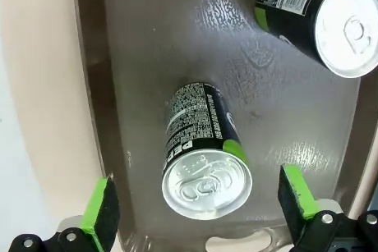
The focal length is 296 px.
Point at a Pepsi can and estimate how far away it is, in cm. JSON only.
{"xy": [206, 152], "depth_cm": 15.5}
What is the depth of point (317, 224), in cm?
9.2
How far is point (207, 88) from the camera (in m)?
0.251
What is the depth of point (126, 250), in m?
0.323
